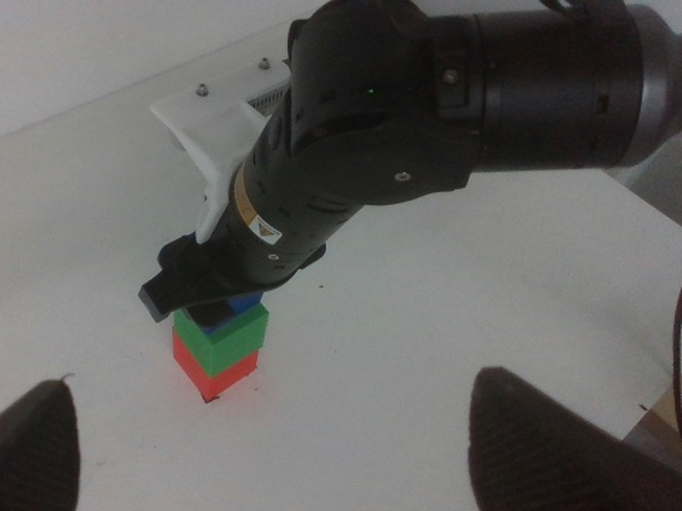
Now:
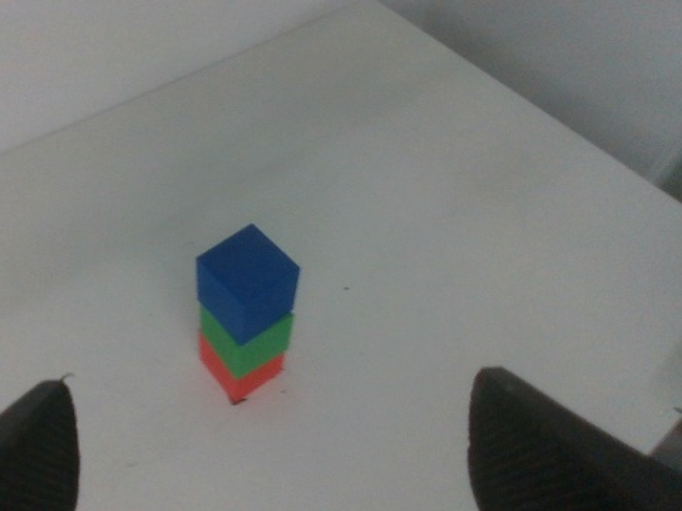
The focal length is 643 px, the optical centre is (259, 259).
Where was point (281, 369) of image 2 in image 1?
[254, 367]
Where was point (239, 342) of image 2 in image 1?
[214, 340]
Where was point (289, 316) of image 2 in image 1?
[264, 314]
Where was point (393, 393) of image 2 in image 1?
[367, 391]
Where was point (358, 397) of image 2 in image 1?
[331, 395]
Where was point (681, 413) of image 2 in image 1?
[645, 410]
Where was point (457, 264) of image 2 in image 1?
[430, 262]
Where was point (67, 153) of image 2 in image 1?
[39, 148]
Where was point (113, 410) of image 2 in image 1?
[85, 409]
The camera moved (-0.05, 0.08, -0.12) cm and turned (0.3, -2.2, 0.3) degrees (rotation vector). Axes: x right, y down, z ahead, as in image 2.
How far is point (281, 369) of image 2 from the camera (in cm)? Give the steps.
In image 1: (254, 367)
Lens distortion: small
Corrected for the turn = (254, 367) rotated by (-0.3, 2.2, -0.3) degrees = (279, 370)
Shift in x = 279 - 281 = -2 px, too small to triangulate
Estimated depth: about 53.6 cm
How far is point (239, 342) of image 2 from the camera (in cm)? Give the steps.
In image 1: (214, 340)
Lens distortion: small
Corrected for the turn = (214, 340) rotated by (-0.3, 2.2, -0.3) degrees = (239, 343)
Shift in y = 343 - 342 = 1 px, too small to triangulate
Estimated depth: about 44.5 cm
